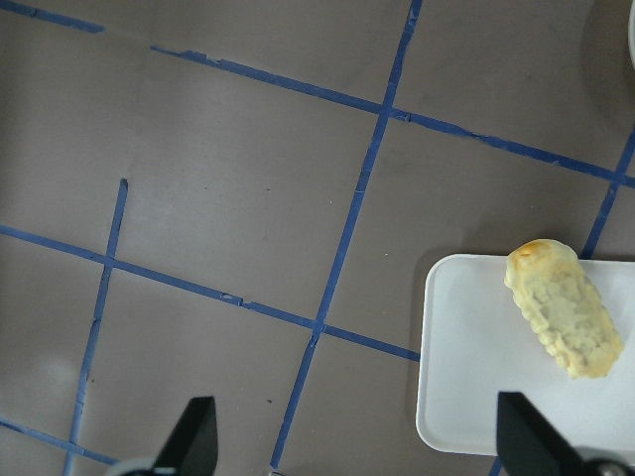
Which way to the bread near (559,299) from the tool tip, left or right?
Right.
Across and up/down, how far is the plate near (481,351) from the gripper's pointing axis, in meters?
It's 0.158 m right and 0.098 m down in the gripper's frame.
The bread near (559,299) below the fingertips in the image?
No.
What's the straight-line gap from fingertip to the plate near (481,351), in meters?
roughly 0.370 m
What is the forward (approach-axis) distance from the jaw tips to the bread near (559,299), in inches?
The bread near (559,299): 10.4 in.
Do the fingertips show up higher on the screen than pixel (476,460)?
Yes.
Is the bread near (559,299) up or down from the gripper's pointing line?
It's down.
